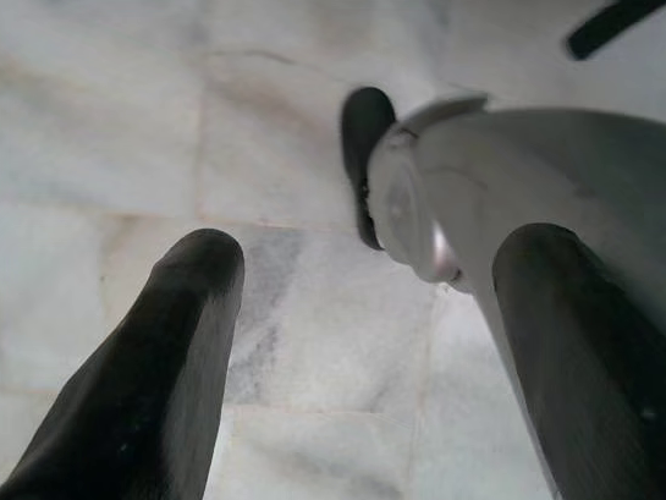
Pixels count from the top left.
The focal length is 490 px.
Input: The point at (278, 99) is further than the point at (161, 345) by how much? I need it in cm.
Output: 48.1
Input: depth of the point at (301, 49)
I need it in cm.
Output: 53.1
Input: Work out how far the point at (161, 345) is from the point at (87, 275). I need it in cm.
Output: 59.2
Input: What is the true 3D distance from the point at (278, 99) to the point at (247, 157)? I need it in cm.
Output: 7.3
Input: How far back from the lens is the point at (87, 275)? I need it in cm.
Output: 58.8
